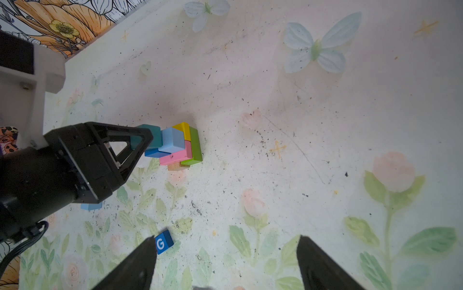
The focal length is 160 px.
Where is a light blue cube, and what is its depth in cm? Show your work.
Location: (172, 135)
Endpoints: (162, 138), (184, 143)
Apparent size = √((184 − 162)² + (143 − 138)²) = 23 px
Physical size ≈ 3.4 cm
Distance from the camera = focal length × physical size / apparent size = 160 × 3.4 / 23 = 23.7 cm
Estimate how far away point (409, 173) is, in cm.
19.8
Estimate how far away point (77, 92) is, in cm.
49.8
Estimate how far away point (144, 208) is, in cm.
34.9
